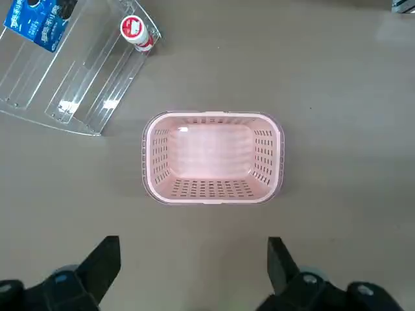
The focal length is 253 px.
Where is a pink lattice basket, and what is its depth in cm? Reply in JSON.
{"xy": [213, 192], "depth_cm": 60.9}
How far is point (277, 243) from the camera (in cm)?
12.8
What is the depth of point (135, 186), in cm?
71.5
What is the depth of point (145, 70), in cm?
67.8
